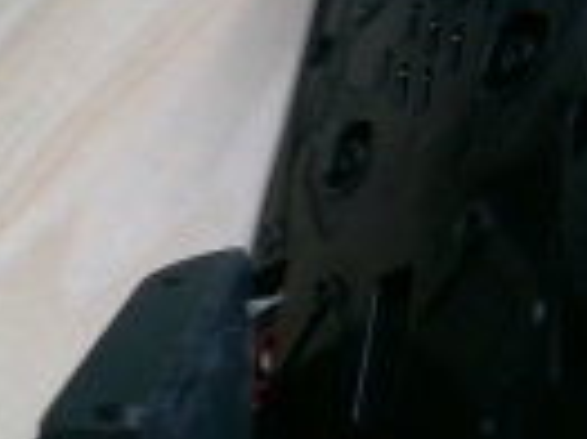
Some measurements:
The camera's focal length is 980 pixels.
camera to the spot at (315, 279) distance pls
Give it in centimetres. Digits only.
10.6
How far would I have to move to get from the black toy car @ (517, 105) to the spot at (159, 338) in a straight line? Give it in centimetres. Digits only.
3.7
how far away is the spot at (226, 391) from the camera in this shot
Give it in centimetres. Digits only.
8.7
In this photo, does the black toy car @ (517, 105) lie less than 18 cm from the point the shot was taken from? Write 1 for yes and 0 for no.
1
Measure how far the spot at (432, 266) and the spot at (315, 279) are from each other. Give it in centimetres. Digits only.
2.3
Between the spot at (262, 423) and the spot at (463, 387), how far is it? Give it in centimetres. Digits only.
3.1
